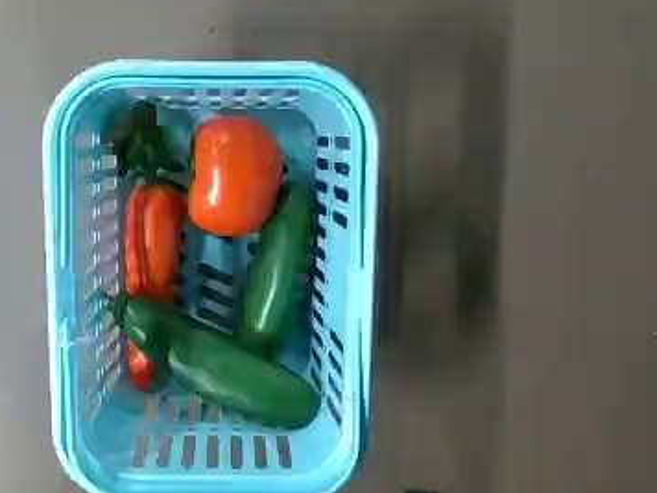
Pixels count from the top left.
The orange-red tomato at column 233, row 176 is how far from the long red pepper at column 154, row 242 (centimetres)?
Approximately 8.6 cm
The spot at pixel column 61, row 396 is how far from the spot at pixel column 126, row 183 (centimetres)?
Approximately 18.6 cm
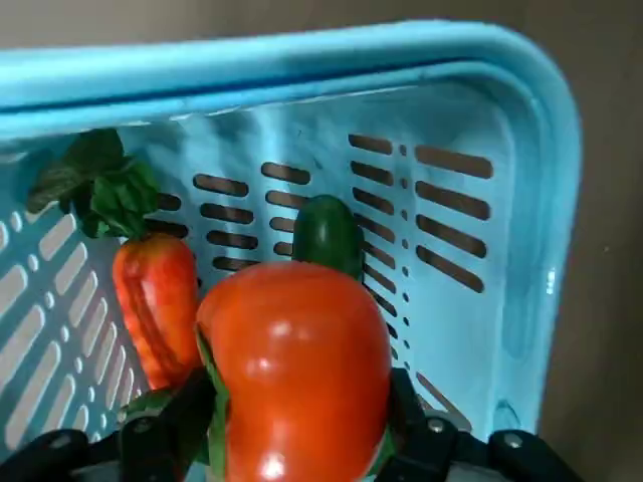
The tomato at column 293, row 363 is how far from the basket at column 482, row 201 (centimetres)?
Approximately 9.5 cm
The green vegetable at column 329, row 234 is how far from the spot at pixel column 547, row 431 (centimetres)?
Approximately 45.1 cm
